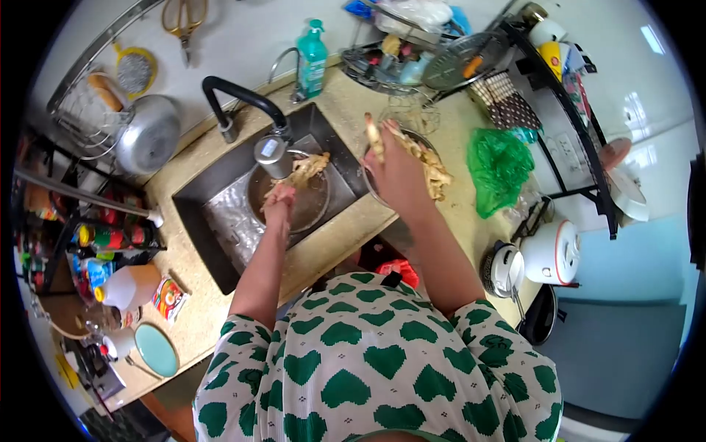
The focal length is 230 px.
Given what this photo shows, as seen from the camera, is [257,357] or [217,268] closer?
[257,357]

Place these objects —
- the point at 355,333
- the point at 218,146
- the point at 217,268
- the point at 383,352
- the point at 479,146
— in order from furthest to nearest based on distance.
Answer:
the point at 217,268 → the point at 479,146 → the point at 218,146 → the point at 355,333 → the point at 383,352

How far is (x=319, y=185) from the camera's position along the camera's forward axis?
2.539 ft

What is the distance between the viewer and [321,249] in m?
0.594

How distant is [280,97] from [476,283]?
74.6cm

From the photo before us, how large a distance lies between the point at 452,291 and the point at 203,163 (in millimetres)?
728

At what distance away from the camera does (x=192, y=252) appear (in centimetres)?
50.8

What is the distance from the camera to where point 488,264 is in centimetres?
66.1

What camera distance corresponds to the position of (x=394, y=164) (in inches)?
12.44

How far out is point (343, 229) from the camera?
0.627 metres

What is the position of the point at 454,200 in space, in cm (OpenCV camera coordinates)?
(32.2, -3.7, 73.2)

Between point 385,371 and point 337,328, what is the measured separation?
0.285ft

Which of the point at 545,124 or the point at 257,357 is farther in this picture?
the point at 545,124

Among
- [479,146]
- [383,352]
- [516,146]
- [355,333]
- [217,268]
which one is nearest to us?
[383,352]

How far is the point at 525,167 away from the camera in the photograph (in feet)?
2.319

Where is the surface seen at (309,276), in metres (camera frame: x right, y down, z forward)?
(-0.135, 0.178, 0.588)

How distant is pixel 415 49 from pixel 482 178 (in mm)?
539

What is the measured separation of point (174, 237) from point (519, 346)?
81.0 centimetres

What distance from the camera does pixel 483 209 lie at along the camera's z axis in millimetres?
781

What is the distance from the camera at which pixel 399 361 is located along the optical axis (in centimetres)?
20.6

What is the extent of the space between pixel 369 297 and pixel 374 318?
0.079 meters

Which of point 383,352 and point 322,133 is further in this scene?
point 322,133

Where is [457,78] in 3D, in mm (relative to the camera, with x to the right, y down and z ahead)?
(327, -441, 614)
